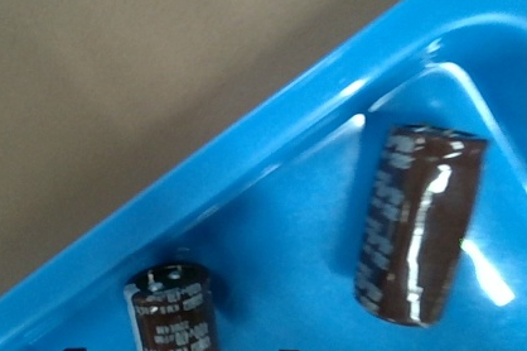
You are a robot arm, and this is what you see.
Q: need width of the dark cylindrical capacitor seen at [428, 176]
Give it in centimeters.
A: about 2.9 cm
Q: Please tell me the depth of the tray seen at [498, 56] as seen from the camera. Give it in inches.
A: about 5.6 in
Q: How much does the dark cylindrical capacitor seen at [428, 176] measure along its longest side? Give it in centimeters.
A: about 6.3 cm
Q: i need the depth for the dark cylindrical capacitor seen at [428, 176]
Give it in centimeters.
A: about 14.2 cm
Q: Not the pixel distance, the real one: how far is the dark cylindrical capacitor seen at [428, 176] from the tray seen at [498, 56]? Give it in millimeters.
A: about 41 mm
